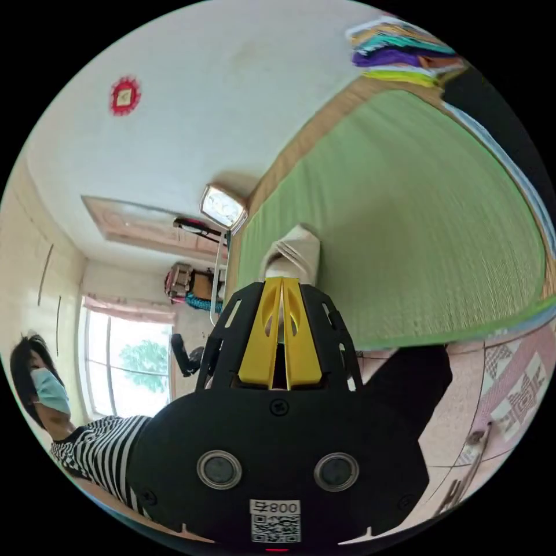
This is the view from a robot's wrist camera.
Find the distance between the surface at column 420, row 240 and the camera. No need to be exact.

The surface at column 420, row 240 is at a depth of 189 millimetres.

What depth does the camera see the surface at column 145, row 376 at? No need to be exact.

In camera coordinates, the surface at column 145, row 376 has a depth of 1996 millimetres.

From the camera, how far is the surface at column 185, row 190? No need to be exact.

The estimated depth of the surface at column 185, row 190 from the camera is 937 millimetres.

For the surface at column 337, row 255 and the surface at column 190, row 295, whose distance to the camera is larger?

Of the surface at column 337, row 255 and the surface at column 190, row 295, the more remote from the camera is the surface at column 190, row 295.

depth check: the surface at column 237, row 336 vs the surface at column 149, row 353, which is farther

From the camera's viewpoint, the farther of the surface at column 237, row 336 and the surface at column 149, row 353 is the surface at column 149, row 353.

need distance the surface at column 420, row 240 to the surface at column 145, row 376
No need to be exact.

A string stretched from the surface at column 420, row 240 to the surface at column 145, row 376 would measure 3591 millimetres.

